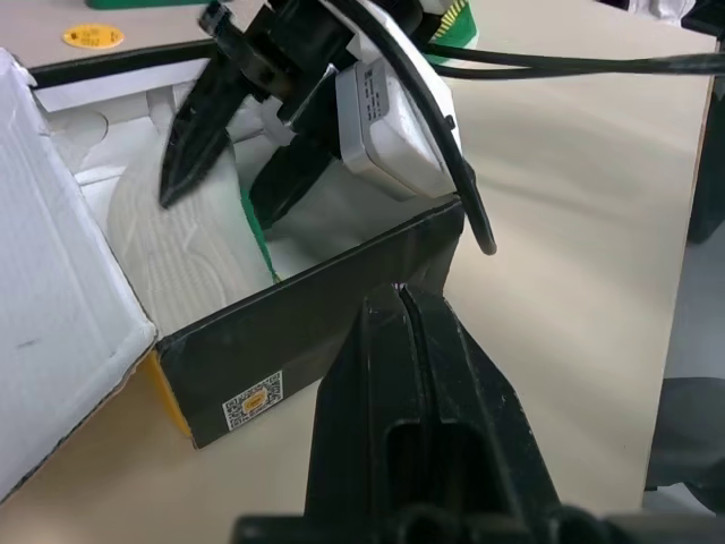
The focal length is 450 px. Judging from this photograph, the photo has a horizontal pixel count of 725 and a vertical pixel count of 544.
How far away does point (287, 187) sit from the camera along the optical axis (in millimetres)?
206

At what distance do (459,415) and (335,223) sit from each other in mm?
187

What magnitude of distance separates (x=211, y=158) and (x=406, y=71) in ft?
0.386

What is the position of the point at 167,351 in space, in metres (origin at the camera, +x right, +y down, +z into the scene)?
(-0.052, 0.021, 0.119)

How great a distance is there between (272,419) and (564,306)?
161 millimetres

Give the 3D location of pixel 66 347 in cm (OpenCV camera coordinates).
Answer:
(-8.4, 2.1, 12.4)

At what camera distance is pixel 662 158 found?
0.358 meters

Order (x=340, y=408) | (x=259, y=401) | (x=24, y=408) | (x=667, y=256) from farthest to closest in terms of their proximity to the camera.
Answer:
(x=667, y=256)
(x=259, y=401)
(x=24, y=408)
(x=340, y=408)

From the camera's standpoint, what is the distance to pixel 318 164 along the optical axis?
194 millimetres

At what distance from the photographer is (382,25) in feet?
0.438

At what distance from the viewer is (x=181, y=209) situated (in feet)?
0.706

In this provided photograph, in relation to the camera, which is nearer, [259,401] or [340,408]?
[340,408]

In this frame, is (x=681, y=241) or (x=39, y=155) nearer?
(x=39, y=155)

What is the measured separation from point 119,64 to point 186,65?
31 millimetres

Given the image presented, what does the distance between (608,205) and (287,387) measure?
25.3 centimetres

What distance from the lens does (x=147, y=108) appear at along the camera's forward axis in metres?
0.228

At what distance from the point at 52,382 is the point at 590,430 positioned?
20.2 cm

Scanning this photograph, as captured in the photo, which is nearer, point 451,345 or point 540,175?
point 451,345

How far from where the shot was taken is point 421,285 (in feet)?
0.589

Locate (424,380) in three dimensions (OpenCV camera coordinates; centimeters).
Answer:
(0.9, 1.6, 6.6)

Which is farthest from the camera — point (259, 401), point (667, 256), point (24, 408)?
point (667, 256)

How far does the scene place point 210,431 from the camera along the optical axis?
6.32 inches

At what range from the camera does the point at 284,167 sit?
0.201 m
